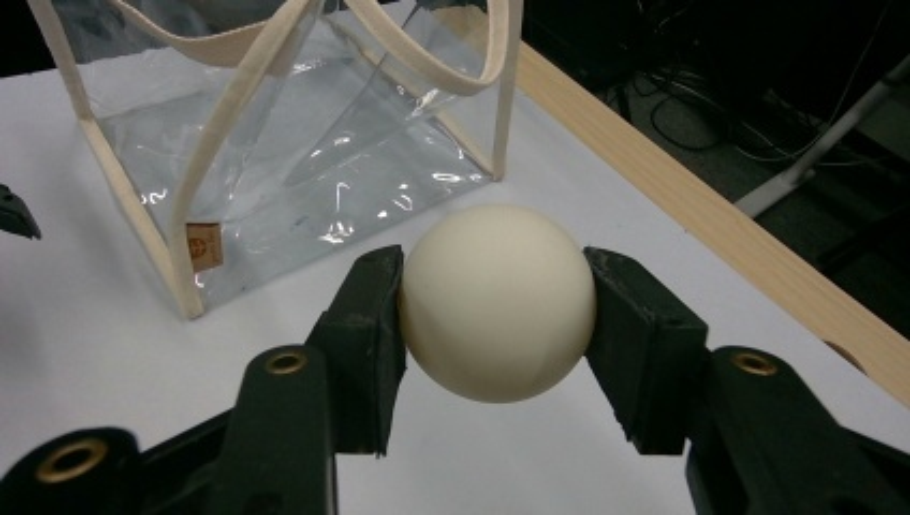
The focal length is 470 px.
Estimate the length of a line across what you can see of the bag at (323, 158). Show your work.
True span ≈ 29.5 cm
Opposite edges: (99, 158), (503, 158)
Span in pixels = 503 − 99 = 404 px
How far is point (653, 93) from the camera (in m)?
1.646
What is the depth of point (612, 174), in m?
0.409
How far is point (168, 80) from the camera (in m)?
0.390
